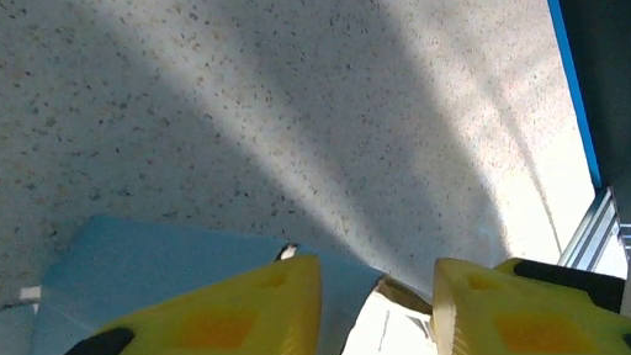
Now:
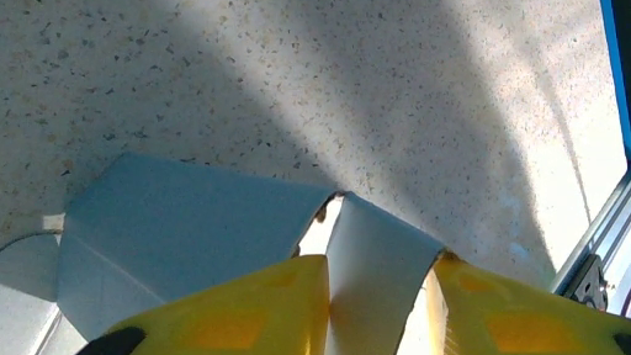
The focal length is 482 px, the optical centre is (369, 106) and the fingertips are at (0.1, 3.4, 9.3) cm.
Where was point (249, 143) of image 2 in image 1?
[228, 195]
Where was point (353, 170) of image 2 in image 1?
[328, 214]
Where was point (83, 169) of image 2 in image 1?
[69, 229]
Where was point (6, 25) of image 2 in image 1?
out of view
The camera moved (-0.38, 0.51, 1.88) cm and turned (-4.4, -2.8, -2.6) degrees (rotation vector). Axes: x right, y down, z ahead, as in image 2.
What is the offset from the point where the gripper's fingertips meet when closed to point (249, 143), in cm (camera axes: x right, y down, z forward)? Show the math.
Match in image 1: (228, 195)
Lens distortion: small
With the camera's turn undone = (228, 195) rotated by (4.4, 2.8, 2.6) degrees = (252, 151)
Shift in y = 151 - 143 = 8 px, too small to triangulate
Depth by eye ≈ 23.4 cm
Right of the camera = (x - centre x) × depth / focal length = (249 - 369) × 23.4 / 482 = -5.8 cm
Down from the camera = (y - centre y) × depth / focal length = (143 - 106) × 23.4 / 482 = 1.8 cm
From the fingertips = (right, down, depth) - fingertips = (-5.8, 1.8, 23.4) - (0.1, 3.4, 9.3) = (-5.9, -1.6, 14.1) cm
Between the fingers? no
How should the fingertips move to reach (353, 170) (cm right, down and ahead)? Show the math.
Match in image 1: (328, 214)
Lens distortion: small
With the camera's turn undone = (328, 214) rotated by (4.4, 2.8, 2.6) degrees = (348, 174)
Shift in x = 348 - 353 = -5 px, too small to triangulate
Depth by eye ≈ 28.2 cm
Right of the camera = (x - centre x) × depth / focal length = (353 - 369) × 28.2 / 482 = -0.9 cm
Down from the camera = (y - centre y) × depth / focal length = (170 - 106) × 28.2 / 482 = 3.7 cm
From the fingertips = (right, down, depth) - fingertips = (-0.9, 3.7, 28.2) - (0.1, 3.4, 9.3) = (-1.0, 0.3, 18.9) cm
Between the fingers? no
